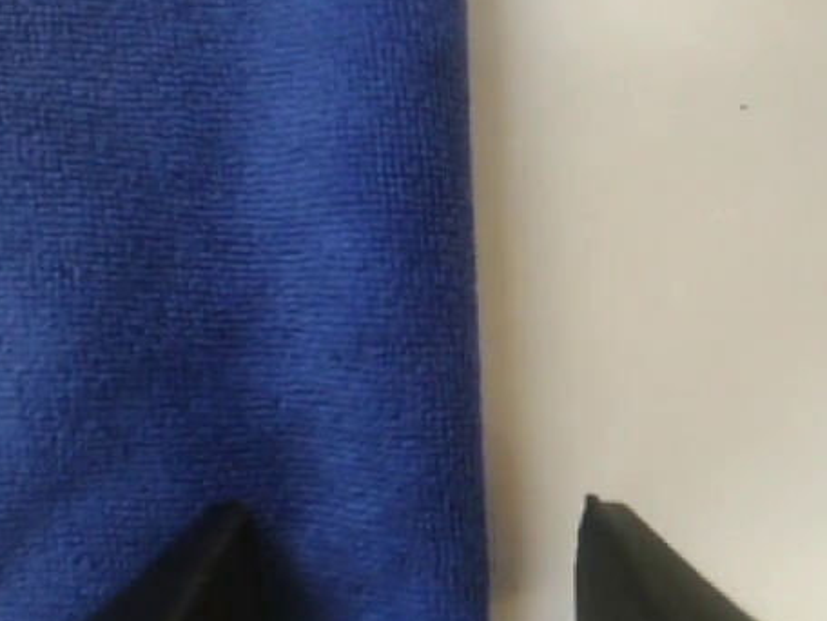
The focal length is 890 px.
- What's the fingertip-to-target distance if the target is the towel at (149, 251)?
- 2.2in in a straight line.
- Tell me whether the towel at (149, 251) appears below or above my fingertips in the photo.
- The towel at (149, 251) appears above the fingertips in the photo.
